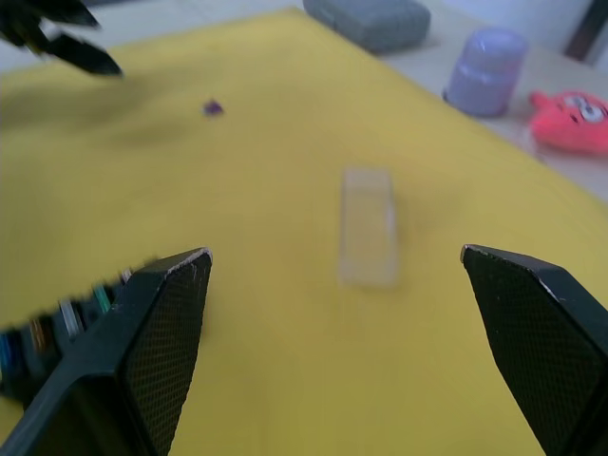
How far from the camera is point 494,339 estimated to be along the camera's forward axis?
88 mm

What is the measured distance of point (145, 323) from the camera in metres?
0.062

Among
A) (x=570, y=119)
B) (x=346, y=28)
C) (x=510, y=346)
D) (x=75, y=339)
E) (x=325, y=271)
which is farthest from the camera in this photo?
(x=346, y=28)

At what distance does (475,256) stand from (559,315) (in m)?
0.034

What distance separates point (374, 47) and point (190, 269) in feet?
1.751

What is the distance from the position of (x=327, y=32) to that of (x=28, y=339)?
507mm

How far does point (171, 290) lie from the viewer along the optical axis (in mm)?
73

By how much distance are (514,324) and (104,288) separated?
7.95 inches

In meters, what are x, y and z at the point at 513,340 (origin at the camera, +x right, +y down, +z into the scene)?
(0.044, 0.024, 0.079)

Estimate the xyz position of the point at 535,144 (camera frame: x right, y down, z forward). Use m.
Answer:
(0.242, -0.085, 0.393)

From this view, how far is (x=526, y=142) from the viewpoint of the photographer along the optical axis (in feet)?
1.226

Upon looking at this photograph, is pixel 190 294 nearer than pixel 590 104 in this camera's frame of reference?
Yes

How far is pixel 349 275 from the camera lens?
9.68 inches

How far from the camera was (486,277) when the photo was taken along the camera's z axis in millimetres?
92

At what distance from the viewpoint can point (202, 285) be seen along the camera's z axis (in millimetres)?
97

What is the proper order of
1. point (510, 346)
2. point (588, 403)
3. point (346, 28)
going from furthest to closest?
point (346, 28)
point (510, 346)
point (588, 403)

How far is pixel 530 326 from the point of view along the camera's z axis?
7.3 cm

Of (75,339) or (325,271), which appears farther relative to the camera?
(325,271)

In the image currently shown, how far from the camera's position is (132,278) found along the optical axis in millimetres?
72

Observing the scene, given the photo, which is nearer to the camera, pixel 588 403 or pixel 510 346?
pixel 588 403

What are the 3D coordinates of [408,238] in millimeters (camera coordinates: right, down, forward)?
(73, 10, 267)
